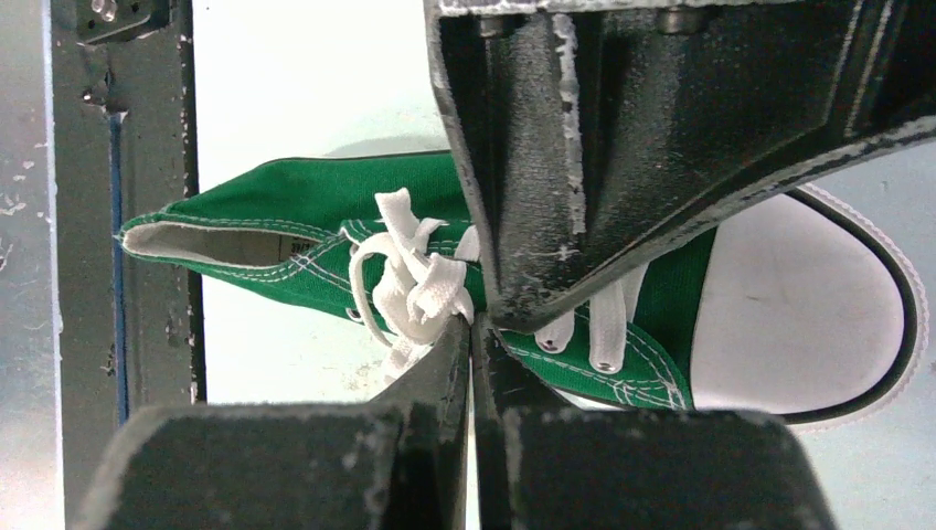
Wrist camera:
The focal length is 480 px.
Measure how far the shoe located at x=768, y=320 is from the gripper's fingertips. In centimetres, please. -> 8.4
